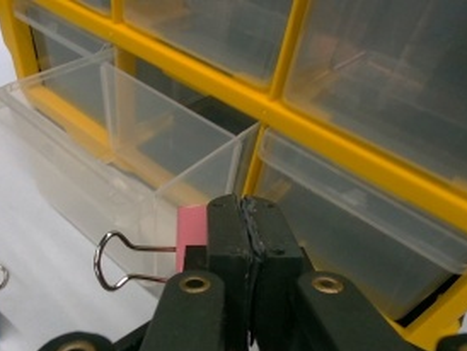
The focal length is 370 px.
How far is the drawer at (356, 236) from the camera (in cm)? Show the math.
Real size ~ 11.1 cm
Edges: (257, 183), (441, 283)
Apparent size = sqrt((441 - 257)**2 + (283 - 183)**2) = 209 px
Distance = focal length * real size / apparent size = 370 * 11.1 / 209 = 19.7 cm
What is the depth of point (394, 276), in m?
0.198
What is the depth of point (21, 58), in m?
0.329
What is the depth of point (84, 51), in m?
0.258
